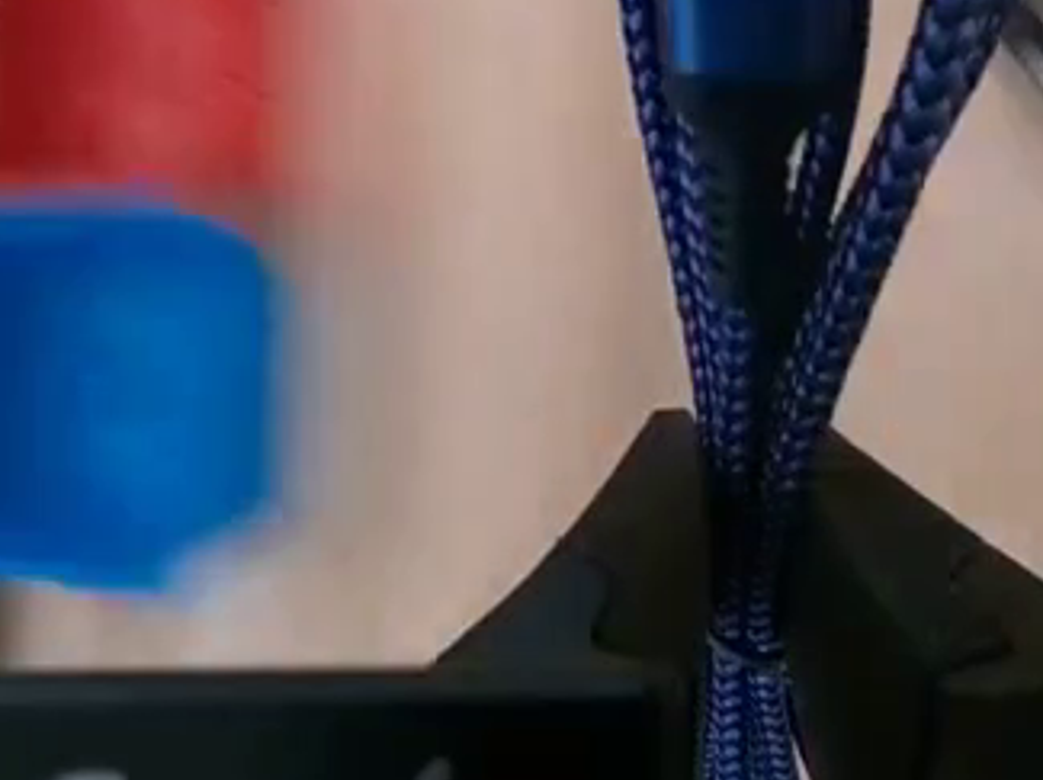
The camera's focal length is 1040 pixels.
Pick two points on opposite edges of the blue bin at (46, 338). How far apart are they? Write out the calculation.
True size ≈ 11.8 cm
Edge pixels: (44, 210), (44, 579)
Size in pixels = 579 - 210 = 369 px
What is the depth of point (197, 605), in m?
0.364
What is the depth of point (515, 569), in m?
0.324
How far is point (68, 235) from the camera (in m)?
0.336
